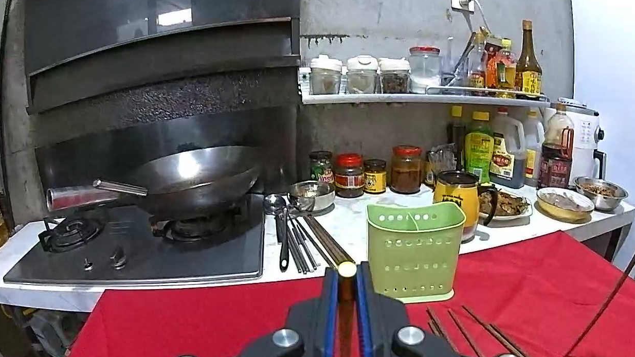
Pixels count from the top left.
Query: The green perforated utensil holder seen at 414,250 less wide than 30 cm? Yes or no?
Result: Yes
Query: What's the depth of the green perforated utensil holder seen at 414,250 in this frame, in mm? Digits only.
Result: 423
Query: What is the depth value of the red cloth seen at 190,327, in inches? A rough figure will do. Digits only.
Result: 16
